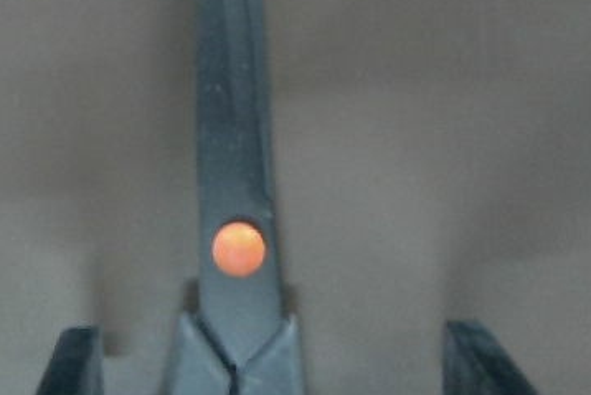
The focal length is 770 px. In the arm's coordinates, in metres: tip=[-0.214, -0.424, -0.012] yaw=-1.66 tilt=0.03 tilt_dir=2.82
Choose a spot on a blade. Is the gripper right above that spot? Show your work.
Blade: pixel (240, 311)
Spot straight below the gripper: (269, 359)
Gap right in the image ≈ -0.006 m
Gap up in the image ≈ 0.016 m
Image right, in the arm's axes = (cos(yaw), sin(yaw)) = (cos(-1.66), sin(-1.66)) = (-0.089, -0.996)
Image up, in the arm's axes = (-sin(yaw), cos(yaw)) = (0.996, -0.089)
Move = gap right × image right + gap up × image up = -0.006 × (-0.089, -0.996) + 0.016 × (0.996, -0.089) = (0.016, 0.005) m
New position = tip + move = (-0.214, -0.424) + (0.016, 0.005) = (-0.198, -0.419) m
Length of the move = √(0.016² + 0.005²) = 0.017 m
Lined up (within 0.02 m)? 0.017 < 0.02, so yes
